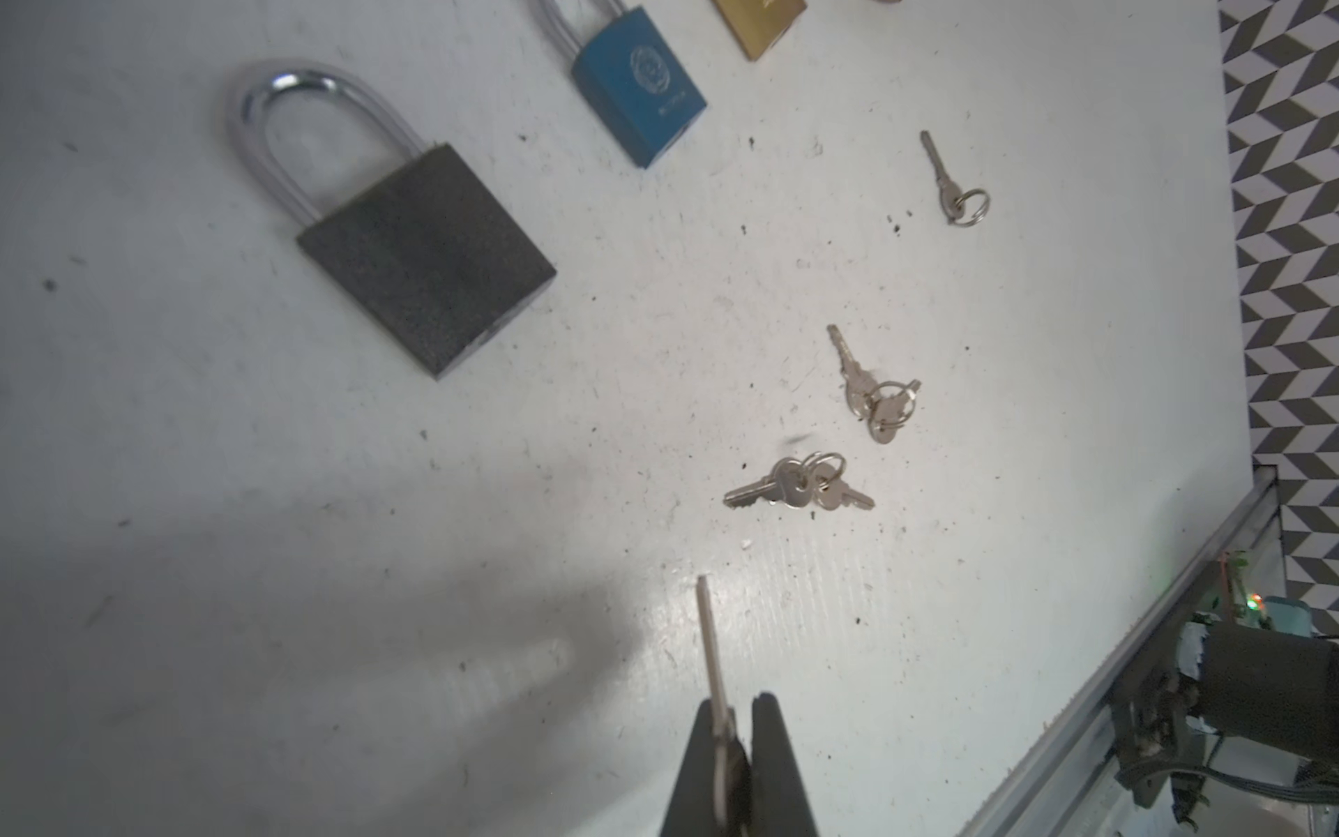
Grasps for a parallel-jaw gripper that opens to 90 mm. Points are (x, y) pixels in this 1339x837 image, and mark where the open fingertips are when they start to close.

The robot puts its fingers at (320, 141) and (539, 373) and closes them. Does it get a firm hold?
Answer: Yes

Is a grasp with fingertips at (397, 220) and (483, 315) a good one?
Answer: No

